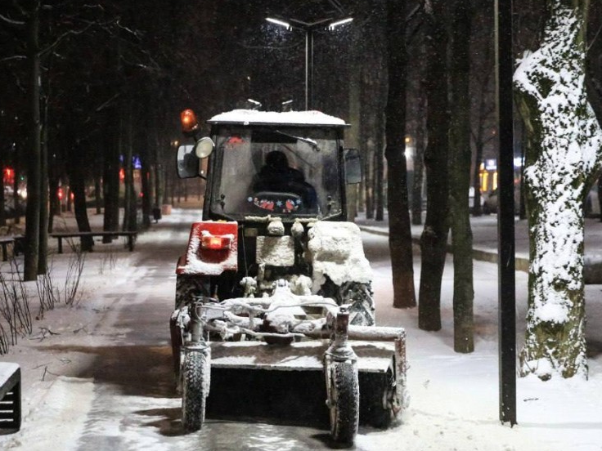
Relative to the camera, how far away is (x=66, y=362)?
34.3ft

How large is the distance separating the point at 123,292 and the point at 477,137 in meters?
29.0

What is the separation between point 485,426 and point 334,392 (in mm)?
1511

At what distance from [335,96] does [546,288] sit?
2302 centimetres

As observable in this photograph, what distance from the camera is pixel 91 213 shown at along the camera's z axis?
236 feet

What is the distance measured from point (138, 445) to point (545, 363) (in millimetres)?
4407

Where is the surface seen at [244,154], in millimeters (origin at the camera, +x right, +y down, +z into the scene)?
(-614, -775, 9665)

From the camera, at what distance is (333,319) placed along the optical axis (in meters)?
7.37

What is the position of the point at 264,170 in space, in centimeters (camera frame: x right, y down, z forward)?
(-40, -61, 975)

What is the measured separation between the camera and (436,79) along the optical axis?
12.4 metres

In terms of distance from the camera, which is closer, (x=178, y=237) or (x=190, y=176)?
(x=190, y=176)

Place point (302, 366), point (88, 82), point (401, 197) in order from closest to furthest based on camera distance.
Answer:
1. point (302, 366)
2. point (401, 197)
3. point (88, 82)

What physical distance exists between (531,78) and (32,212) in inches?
506

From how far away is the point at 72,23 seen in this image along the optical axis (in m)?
22.3

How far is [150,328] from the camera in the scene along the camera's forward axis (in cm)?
1322

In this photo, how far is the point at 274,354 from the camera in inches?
290

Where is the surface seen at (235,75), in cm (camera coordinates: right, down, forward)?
(-246, -561, 3302)

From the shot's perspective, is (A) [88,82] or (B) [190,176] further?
(A) [88,82]

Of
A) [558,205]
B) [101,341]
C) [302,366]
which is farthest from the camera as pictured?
[101,341]

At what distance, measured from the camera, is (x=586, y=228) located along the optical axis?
3172 cm

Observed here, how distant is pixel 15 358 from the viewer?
10561 mm

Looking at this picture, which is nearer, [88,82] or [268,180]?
[268,180]

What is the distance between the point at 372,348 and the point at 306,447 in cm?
109
